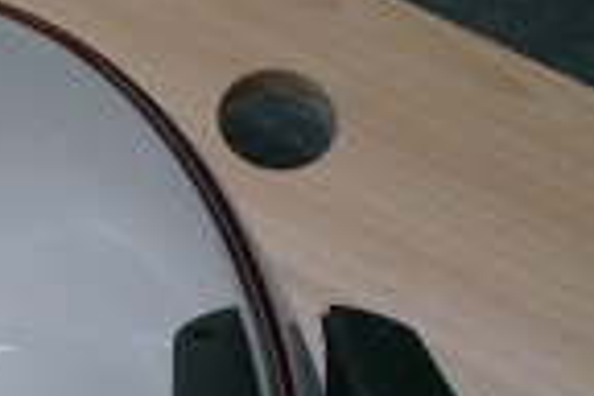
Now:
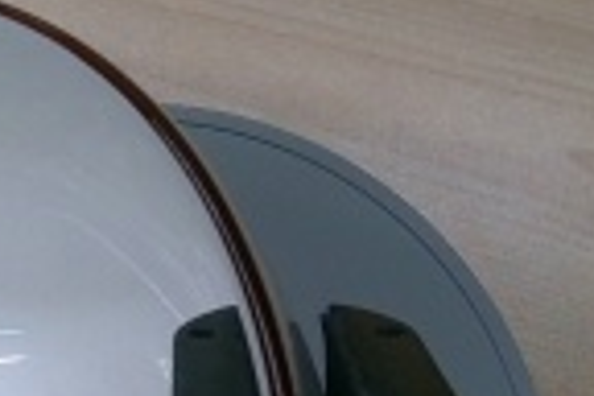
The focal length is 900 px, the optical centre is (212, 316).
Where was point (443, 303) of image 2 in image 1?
out of view
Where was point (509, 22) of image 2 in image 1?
out of view
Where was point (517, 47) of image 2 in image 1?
out of view
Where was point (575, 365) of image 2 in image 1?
out of view
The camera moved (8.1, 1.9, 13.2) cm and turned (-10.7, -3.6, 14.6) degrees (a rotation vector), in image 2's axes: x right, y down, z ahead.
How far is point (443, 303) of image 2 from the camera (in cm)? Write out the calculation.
In image 1: out of view, so can't triangulate
Depth ≈ 16.9 cm
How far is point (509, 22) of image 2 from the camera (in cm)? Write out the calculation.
In image 1: out of view, so can't triangulate
Depth ≈ 18.3 cm
